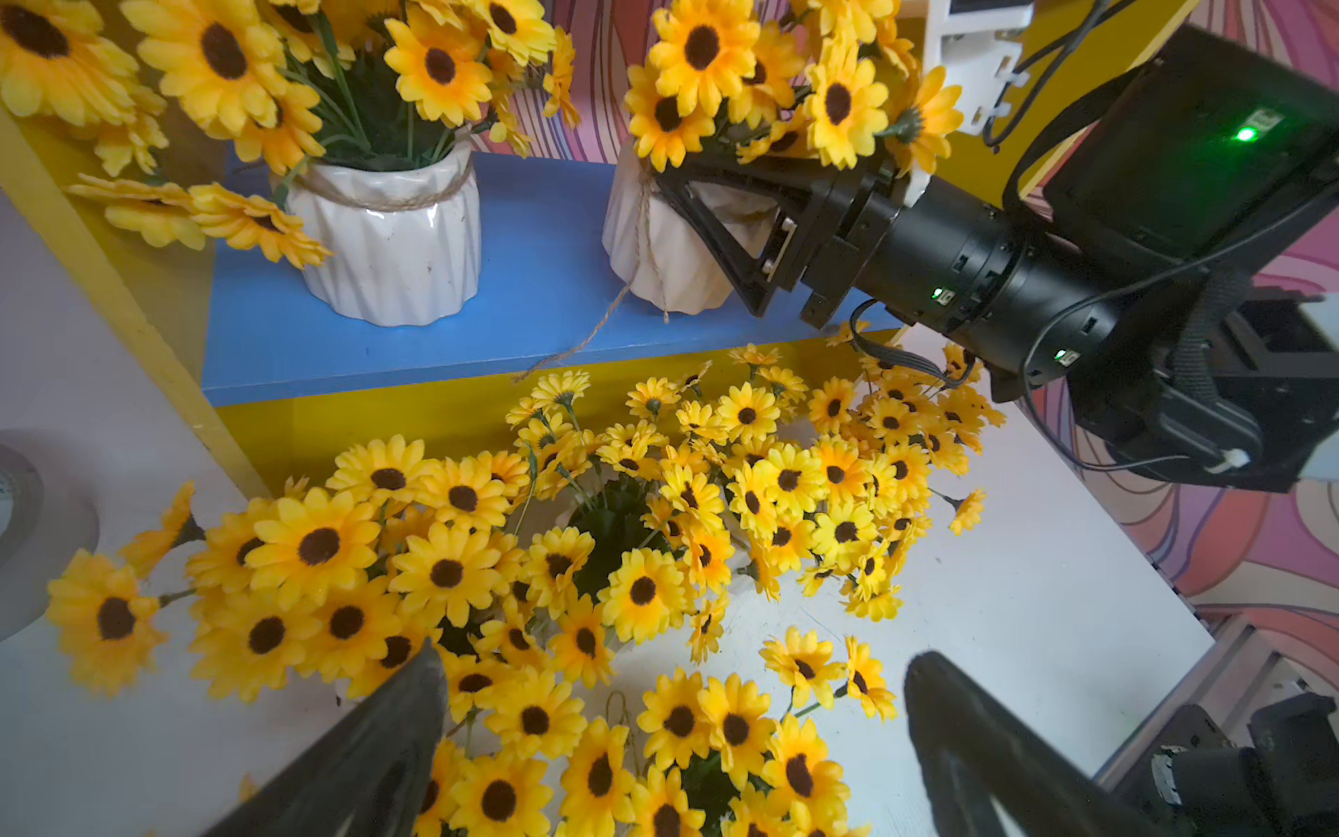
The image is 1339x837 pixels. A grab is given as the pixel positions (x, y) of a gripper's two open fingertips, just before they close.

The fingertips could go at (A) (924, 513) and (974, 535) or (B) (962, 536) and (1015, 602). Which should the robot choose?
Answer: A

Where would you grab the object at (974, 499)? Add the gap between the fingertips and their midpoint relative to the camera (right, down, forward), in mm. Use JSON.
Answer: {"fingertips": [[926, 492], [968, 550]], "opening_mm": 46, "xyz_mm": [206, 77, 351]}

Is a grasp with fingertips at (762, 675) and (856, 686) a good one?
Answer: No

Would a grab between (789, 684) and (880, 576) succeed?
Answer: No

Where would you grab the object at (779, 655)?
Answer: [[805, 622], [816, 748]]

